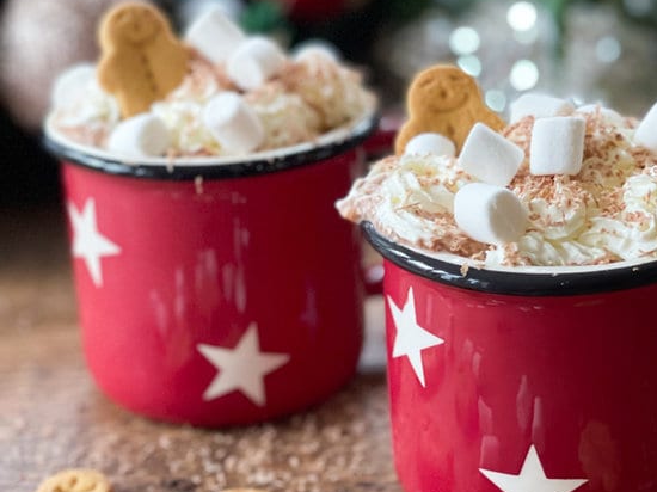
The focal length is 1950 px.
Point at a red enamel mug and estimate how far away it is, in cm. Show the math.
Pixel: (218, 280)
Edge pixels: (74, 258), (361, 299)
Size in the image = sqrt((361 - 74)^2 + (299 - 258)^2) = 290 px
Real size: about 7.7 cm
Depth = focal length * real size / size in the image = 1950 * 7.7 / 290 = 51.8 cm
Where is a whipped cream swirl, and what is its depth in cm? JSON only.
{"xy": [557, 203], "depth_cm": 44.2}
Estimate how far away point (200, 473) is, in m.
0.512
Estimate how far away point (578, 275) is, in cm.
43.3
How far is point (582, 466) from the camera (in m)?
0.453
